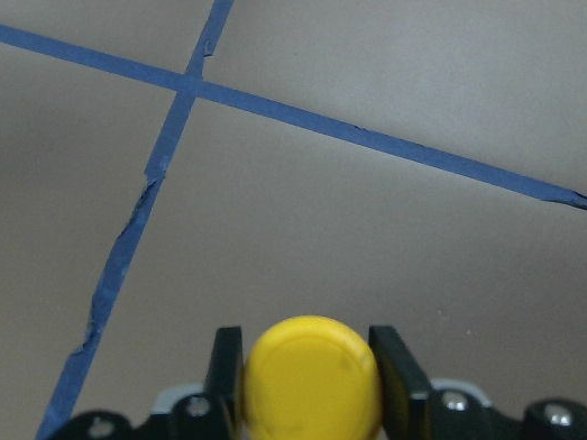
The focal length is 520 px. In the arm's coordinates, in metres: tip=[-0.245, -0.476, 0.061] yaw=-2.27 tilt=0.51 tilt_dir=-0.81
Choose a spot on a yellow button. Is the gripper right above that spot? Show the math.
Yellow button: at (311, 384)
Where the gripper would land: (306, 362)
Offset right in the picture ≈ -0.001 m
Offset up in the picture ≈ -0.006 m
Picture right, in the arm's axes = (cos(yaw), sin(yaw)) = (cos(-2.27), sin(-2.27)) = (-0.644, -0.765)
Picture up, in the arm's axes = (-sin(yaw), cos(yaw)) = (0.765, -0.644)
Move = offset right * picture right + offset up * picture up = -0.001 * (-0.644, -0.765) + (-0.006) * (0.765, -0.644) = (-0.004, 0.005) m
Goal = tip + move = (-0.245, -0.476) + (-0.004, 0.005) = (-0.249, -0.471) m
Length of the move = sqrt((-0.004)^2 + 0.005^2) = 0.006 m
Lined up (within 0.02 m)? 0.006 < 0.02, so yes
